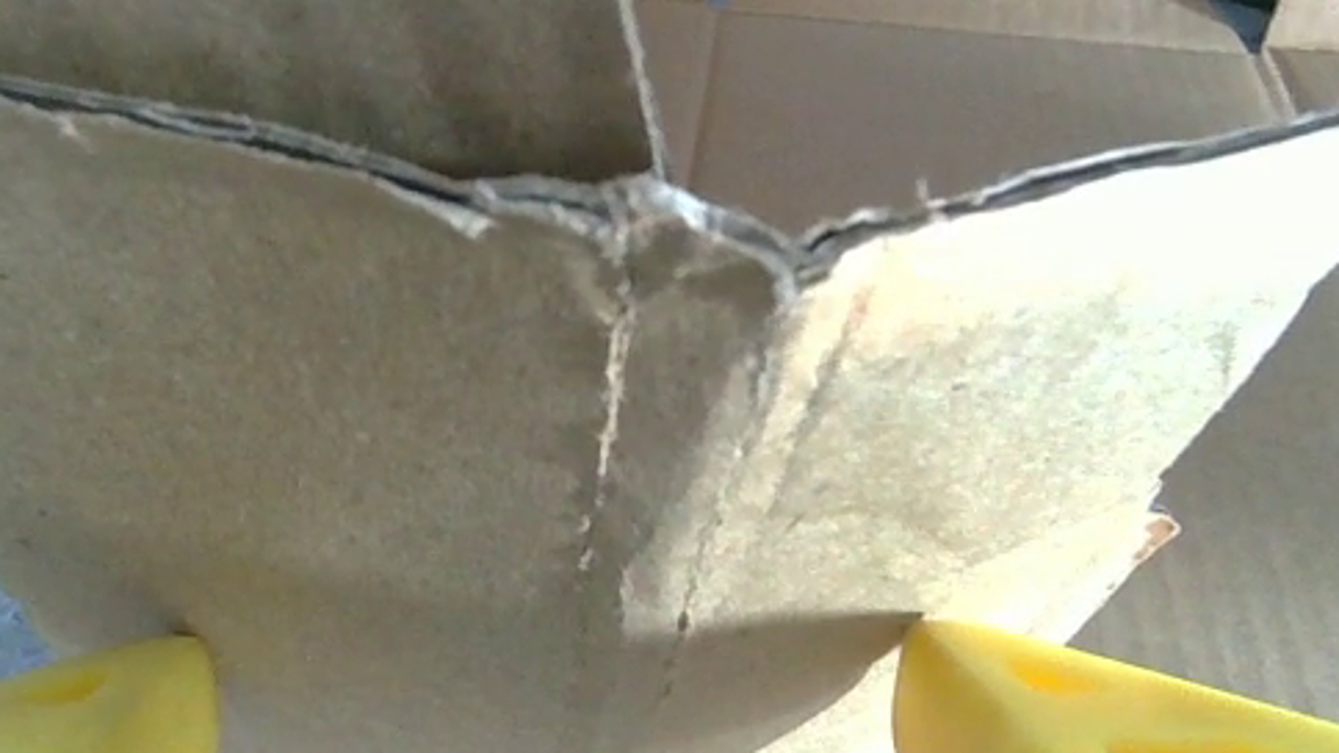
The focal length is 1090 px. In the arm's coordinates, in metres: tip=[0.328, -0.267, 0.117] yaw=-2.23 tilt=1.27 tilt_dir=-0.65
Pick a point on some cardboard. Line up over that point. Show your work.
Cardboard: at (181, 98)
Going straight down, the gripper lands at: (546, 690)
Offset right in the image ≈ -0.017 m
Offset up in the image ≈ 0.003 m
Image right, in the arm's axes = (cos(yaw), sin(yaw)) = (cos(-2.23), sin(-2.23)) = (-0.612, -0.790)
Image up, in the arm's axes = (-sin(yaw), cos(yaw)) = (0.790, -0.612)
Move = offset right × image right + offset up × image up = -0.017 × (-0.612, -0.790) + 0.003 × (0.790, -0.612) = (0.013, 0.012) m
New position = tip + move = (0.328, -0.267) + (0.013, 0.012) = (0.341, -0.255) m
Length of the move = √(0.013² + 0.012²) = 0.018 m
Lined up before moving (within 0.02 m)? 0.018 < 0.02, so yes
